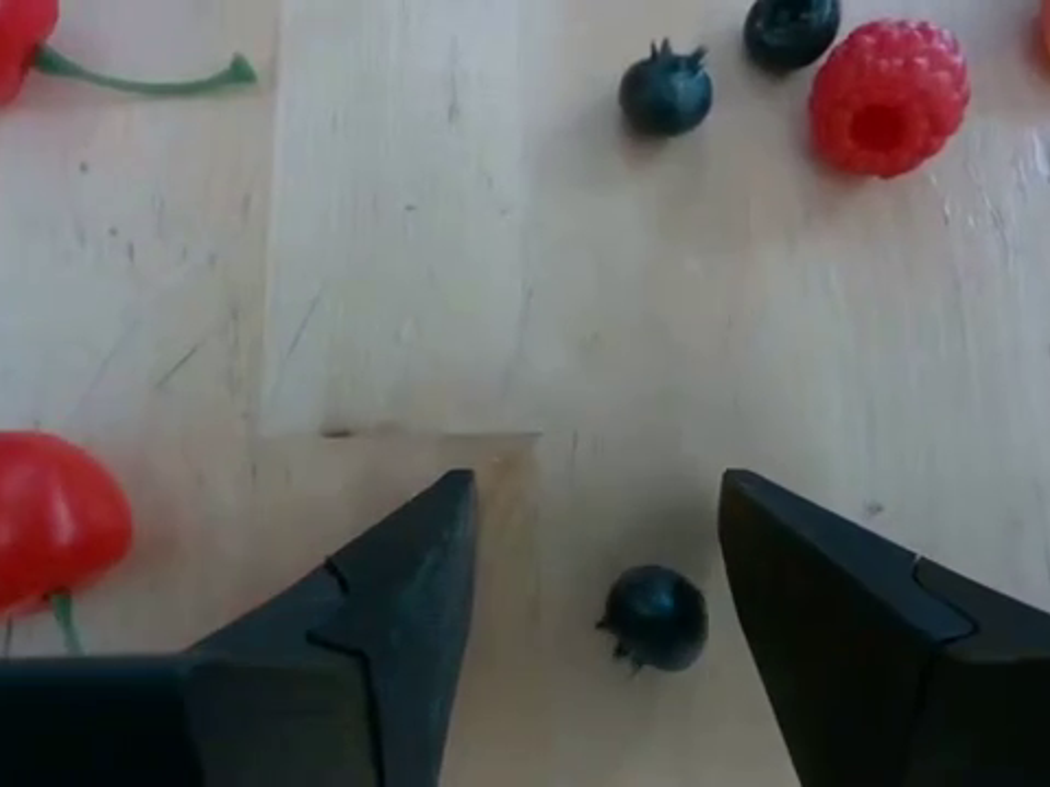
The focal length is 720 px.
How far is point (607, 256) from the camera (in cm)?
11.9
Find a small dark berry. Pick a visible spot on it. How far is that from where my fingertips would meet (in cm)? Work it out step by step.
Where the fingertips would meet: at (616, 513), depth ≈ 10.9 cm
Small dark berry: at (655, 617), depth ≈ 10.3 cm
Ahead = object depth - fingertip depth = 10.3 - 10.9 = -0.6 cm
Right of the fingertips ≈ 0.5 cm
Down from the fingertips ≈ 1.4 cm
Straight-line distance = √(ahead² + right² + down²) = √((-0.6)² + 0.5² + 1.4²) = 1.6 cm
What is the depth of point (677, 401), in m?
0.115
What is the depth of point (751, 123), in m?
0.124
